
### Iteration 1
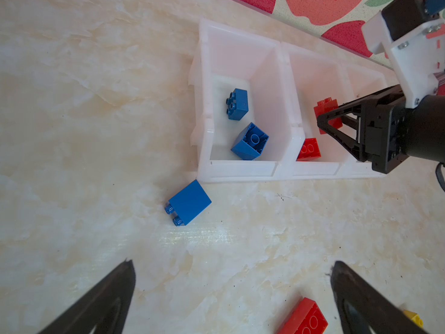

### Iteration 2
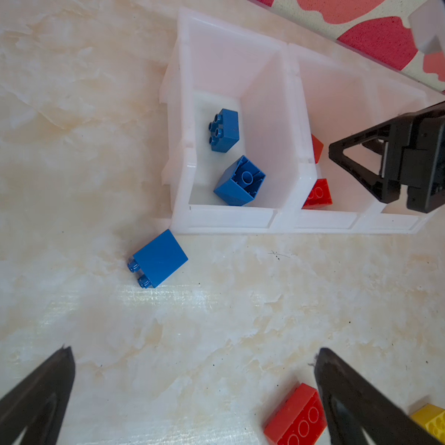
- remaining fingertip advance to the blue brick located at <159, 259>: 11.5 cm
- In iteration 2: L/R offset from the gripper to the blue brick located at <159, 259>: Left: 2.7 cm
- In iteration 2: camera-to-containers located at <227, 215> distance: 23.5 cm
